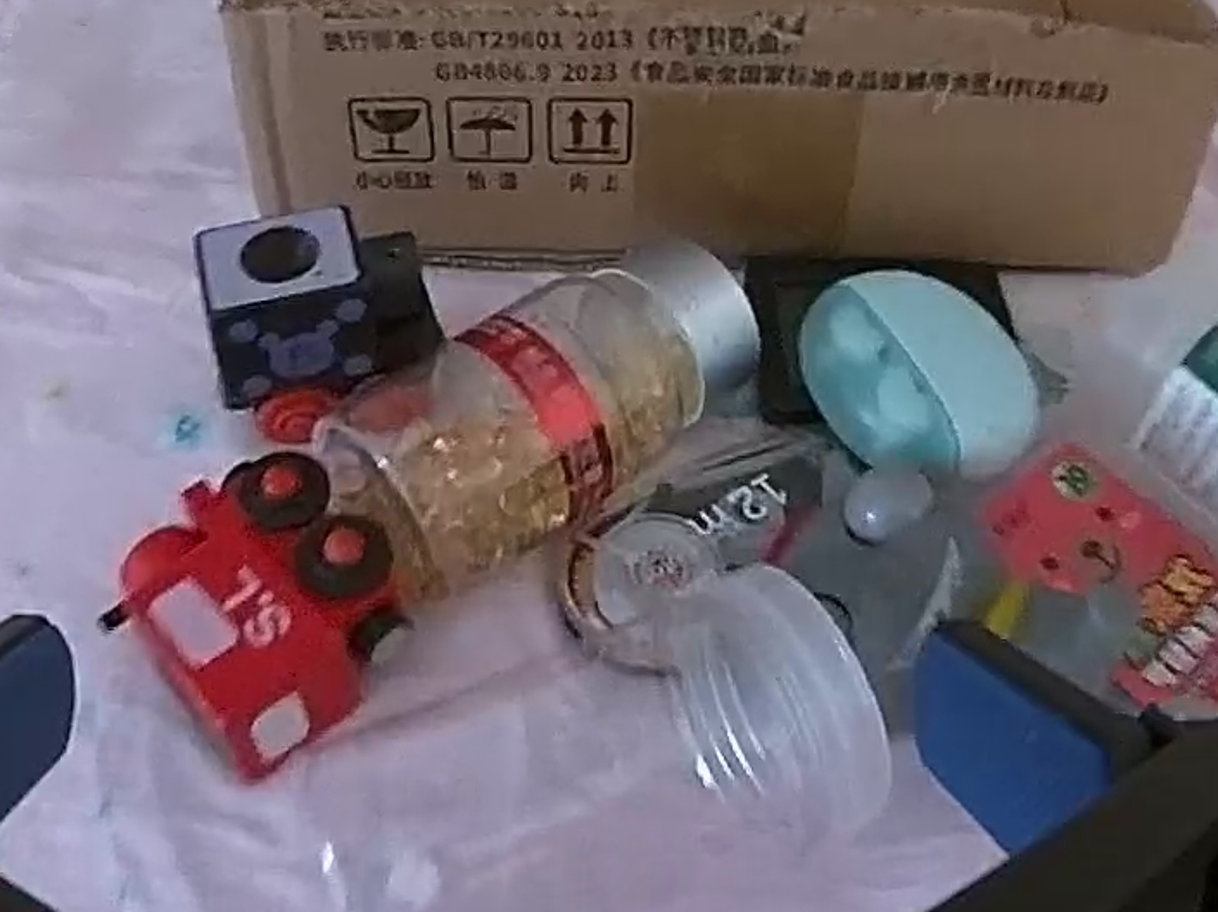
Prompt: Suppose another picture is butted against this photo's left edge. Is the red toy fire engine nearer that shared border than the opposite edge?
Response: Yes

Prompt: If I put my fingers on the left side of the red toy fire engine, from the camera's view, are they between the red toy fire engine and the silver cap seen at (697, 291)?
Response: No

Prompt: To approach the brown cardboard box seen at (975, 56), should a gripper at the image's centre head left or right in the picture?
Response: Right

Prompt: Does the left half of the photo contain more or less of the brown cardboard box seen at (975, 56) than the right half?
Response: Less

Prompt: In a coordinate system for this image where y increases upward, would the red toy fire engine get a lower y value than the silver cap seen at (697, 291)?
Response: Yes

